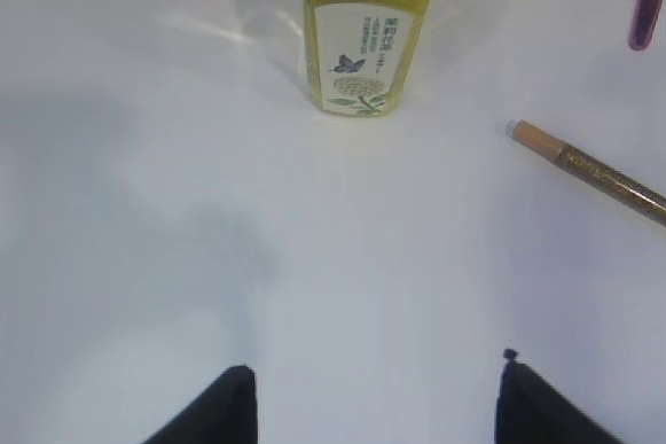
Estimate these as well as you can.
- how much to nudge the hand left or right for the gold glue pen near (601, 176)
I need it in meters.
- Something like 0.146 m right.
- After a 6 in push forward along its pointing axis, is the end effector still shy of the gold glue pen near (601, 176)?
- yes
